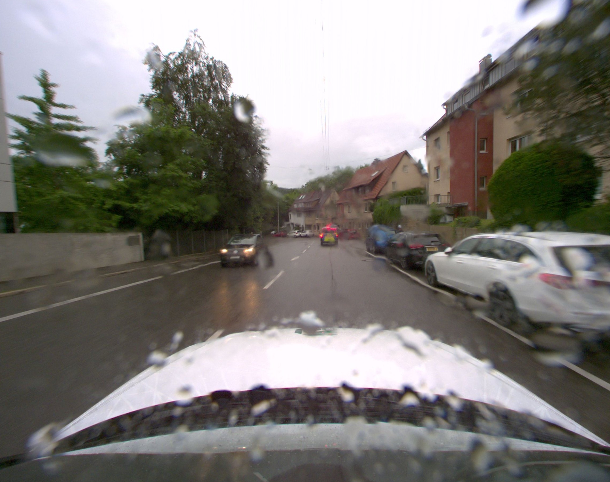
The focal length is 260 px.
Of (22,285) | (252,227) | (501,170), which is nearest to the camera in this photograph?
(22,285)

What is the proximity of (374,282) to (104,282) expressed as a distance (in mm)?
8436

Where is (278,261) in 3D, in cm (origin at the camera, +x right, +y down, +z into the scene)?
(-134, 102, 1330)

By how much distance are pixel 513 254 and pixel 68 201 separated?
49.6ft

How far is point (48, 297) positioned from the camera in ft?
21.3

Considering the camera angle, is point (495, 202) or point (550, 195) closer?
point (550, 195)

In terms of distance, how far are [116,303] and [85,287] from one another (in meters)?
2.59

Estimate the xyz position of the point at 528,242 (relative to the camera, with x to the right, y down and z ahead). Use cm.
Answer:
(341, 3, 384)

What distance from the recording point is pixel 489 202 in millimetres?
9497

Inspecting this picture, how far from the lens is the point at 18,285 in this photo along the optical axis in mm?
7572

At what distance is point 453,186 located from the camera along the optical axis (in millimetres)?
20347

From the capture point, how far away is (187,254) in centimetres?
1798

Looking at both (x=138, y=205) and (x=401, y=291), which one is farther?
(x=138, y=205)

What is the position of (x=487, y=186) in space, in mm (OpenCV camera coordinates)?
(6819, -2009, 9386)

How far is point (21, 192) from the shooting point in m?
10.6

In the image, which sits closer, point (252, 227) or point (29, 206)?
point (29, 206)

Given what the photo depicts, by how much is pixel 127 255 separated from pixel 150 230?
2922 millimetres

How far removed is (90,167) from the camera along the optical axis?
1679 cm

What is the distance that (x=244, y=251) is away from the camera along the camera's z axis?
39.8 feet

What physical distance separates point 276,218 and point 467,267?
75.3m

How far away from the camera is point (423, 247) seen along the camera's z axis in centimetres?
932

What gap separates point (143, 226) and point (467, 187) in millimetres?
21730

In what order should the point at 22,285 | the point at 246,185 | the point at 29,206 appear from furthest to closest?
the point at 246,185, the point at 29,206, the point at 22,285
